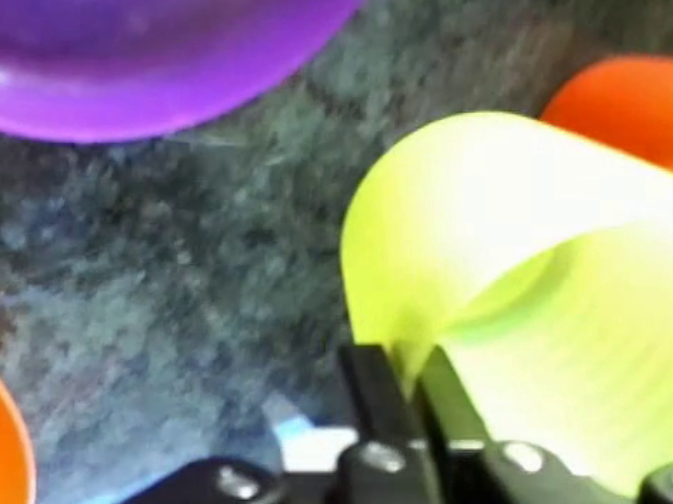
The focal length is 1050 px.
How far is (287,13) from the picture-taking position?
302mm

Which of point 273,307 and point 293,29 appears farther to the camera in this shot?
point 273,307

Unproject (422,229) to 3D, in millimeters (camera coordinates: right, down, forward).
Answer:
(15, -4, 188)

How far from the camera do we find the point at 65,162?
30.6cm

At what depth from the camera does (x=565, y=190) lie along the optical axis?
0.578 ft

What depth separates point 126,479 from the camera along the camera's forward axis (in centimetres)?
34.9

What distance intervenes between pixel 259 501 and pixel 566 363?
0.117 meters

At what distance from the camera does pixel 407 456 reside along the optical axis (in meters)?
0.129

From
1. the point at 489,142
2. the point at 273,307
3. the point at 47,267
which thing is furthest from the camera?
the point at 273,307

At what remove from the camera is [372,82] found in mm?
330

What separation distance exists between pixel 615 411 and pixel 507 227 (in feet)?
0.185

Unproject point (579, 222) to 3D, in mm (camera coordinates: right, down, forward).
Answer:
(36, -4, 166)

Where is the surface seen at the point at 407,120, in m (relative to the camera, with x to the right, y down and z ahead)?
(0.022, -0.041, 0.338)

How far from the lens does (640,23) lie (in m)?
0.354

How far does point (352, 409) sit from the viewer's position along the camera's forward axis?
149 mm

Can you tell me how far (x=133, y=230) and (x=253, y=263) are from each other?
0.041m

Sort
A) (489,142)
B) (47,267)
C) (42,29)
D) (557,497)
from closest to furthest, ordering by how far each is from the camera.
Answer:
1. (557,497)
2. (489,142)
3. (42,29)
4. (47,267)

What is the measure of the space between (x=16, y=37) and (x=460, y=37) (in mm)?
135

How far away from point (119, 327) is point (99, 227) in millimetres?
35

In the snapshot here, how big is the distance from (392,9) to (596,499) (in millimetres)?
225

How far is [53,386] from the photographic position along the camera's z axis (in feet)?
1.080

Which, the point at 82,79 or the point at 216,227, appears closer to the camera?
the point at 82,79

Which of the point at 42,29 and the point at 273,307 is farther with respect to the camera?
the point at 273,307
